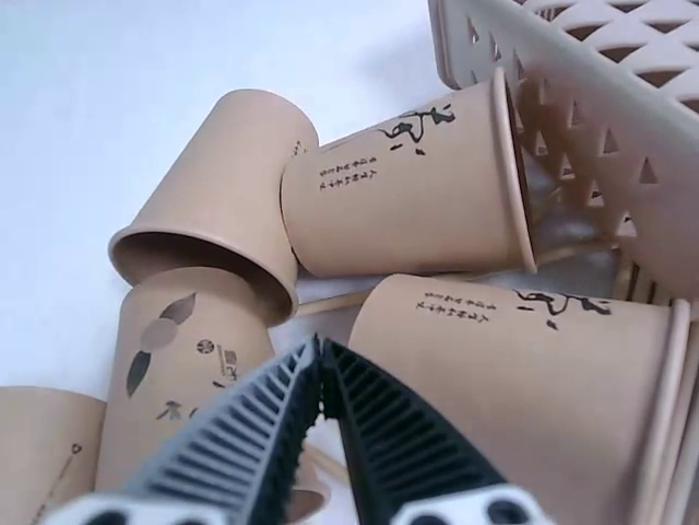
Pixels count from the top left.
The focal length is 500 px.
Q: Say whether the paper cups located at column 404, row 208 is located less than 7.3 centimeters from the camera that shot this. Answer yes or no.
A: No
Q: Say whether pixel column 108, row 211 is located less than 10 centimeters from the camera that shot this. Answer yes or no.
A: No
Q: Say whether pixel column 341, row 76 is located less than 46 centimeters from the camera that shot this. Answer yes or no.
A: Yes
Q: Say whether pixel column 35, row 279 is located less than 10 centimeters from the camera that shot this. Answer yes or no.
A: No
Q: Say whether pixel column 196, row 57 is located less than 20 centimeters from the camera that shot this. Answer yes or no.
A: No
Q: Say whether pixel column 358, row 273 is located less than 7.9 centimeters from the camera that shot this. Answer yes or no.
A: No
